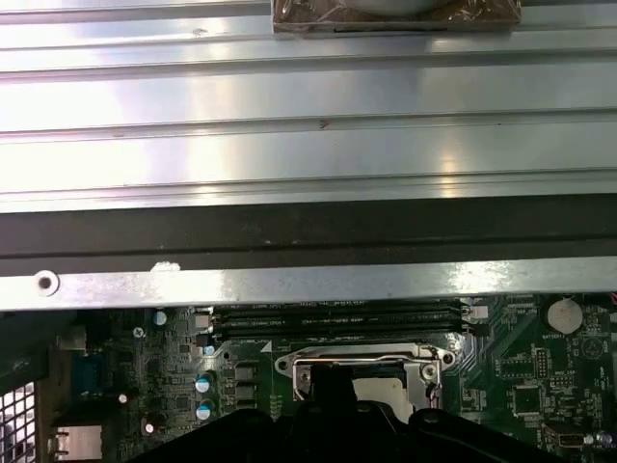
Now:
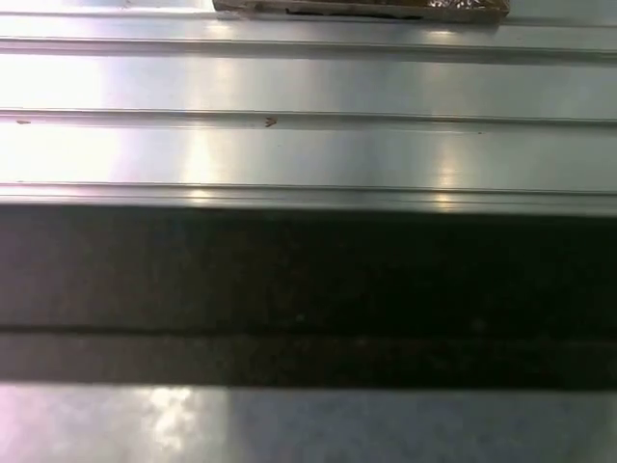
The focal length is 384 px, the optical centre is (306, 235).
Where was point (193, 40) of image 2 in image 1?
[257, 59]
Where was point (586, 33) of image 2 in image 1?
[587, 33]
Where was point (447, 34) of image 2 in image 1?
[469, 41]
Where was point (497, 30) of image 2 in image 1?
[511, 36]
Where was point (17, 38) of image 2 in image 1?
[112, 66]
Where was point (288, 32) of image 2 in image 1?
[336, 47]
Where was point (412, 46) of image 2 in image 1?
[440, 54]
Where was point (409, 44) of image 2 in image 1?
[437, 53]
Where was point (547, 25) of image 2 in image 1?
[553, 29]
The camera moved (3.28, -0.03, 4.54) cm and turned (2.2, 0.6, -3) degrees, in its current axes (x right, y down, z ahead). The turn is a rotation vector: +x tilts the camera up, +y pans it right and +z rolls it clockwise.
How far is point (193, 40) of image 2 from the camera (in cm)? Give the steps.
Match in image 1: (257, 59)
Lens distortion: small
Without the rotation = (257, 59) rotated by (-2.2, -0.6, 3) degrees = (263, 74)
Shift in x = 263 - 193 = 70 px
Pixels from centre = 263 - 306 = -43 px
Depth = (focal length * move right - pixels from centre * move ahead) / shift = (384 * 3.28 - (-43) * 4.54) / 70 = (1259.52 - (-195.22)) / 70 = 1454.74 / 70 = 20.8 cm
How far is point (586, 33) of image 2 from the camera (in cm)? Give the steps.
Match in image 1: (587, 33)
Lens distortion: small
Without the rotation = (587, 33) rotated by (-2.2, -0.6, 3) degrees = (585, 67)
Shift in y = 67 - 33 = 34 px
Pixels from centre = 67 - 235 = -168 px
Depth = (focal length * move down - pixels from centre * move ahead) / shift = (384 * (-0.03) - (-168) * 4.54) / 34 = (-11.52 - (-762.72)) / 34 = 751.2 / 34 = 22.1 cm
